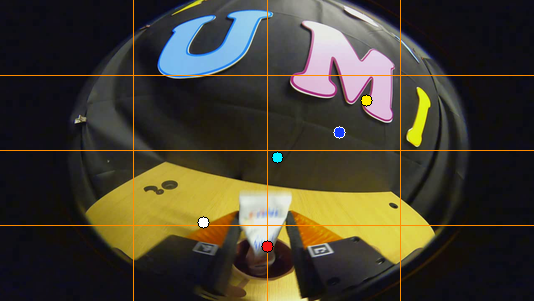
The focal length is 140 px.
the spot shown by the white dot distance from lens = 0.223 m
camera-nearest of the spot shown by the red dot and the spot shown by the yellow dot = The spot shown by the red dot
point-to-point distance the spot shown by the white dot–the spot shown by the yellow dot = 0.520 m
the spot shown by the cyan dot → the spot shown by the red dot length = 0.283 m
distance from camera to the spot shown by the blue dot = 0.316 m
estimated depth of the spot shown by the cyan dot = 0.364 m
